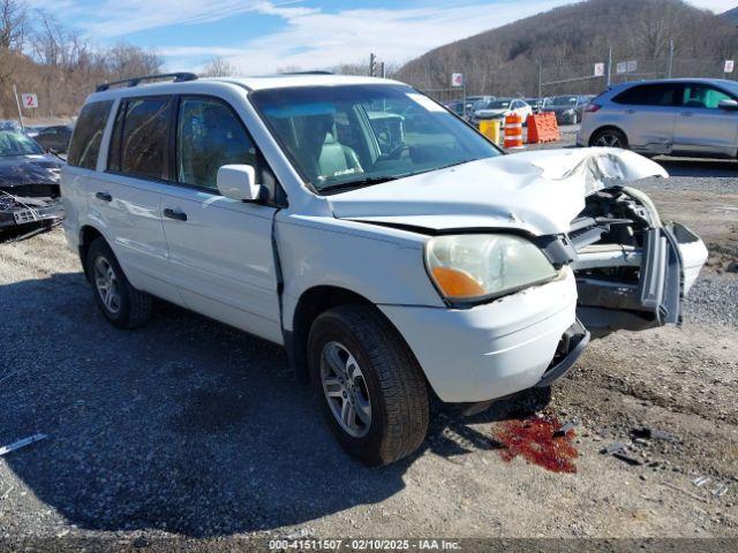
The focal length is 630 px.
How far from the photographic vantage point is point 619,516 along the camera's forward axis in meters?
2.74

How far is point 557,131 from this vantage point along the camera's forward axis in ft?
72.0

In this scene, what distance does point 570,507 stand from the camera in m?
2.82

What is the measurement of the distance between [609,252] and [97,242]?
4.11 m

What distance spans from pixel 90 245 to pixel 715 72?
44669 millimetres

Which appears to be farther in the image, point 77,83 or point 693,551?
point 77,83

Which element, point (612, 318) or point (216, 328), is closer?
point (612, 318)

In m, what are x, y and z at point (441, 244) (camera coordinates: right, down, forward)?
(0.31, -0.14, 2.70)

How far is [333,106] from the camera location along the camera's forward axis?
12.9 ft

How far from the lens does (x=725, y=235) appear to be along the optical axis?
6.98 m

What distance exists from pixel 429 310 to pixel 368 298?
1.12 feet

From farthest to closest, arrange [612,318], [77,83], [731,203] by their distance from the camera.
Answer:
[77,83] → [731,203] → [612,318]

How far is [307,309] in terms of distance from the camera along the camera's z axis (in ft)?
11.1

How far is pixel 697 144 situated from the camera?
39.6 ft

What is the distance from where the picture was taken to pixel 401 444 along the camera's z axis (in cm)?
298

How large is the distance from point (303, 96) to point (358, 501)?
2378mm

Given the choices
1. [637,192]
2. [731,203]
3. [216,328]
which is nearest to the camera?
[637,192]

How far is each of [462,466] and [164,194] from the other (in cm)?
259

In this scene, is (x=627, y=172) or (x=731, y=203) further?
(x=731, y=203)

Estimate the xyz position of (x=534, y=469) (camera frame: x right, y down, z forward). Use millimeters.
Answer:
(816, 953, 3109)

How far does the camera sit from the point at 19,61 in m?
63.3

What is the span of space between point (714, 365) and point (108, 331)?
4.66 m

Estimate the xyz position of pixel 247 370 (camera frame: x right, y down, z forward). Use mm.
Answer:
(-852, 659, 4418)
